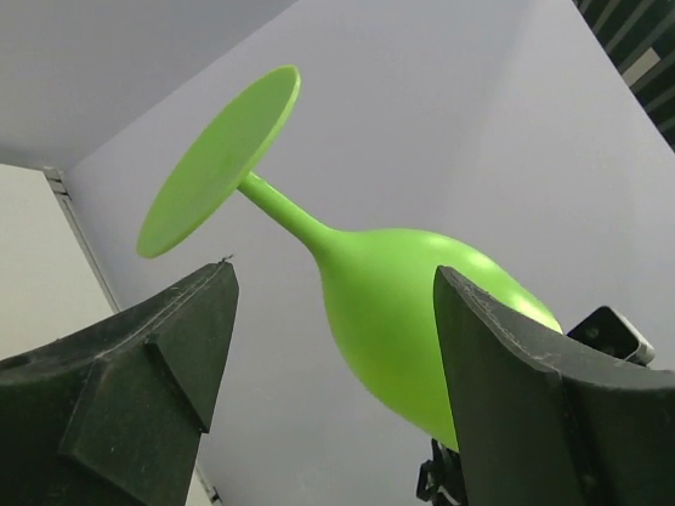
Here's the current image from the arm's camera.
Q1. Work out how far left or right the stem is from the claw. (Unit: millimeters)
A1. Left by 16 millimetres.

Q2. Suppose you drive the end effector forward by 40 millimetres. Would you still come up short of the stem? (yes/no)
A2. No.

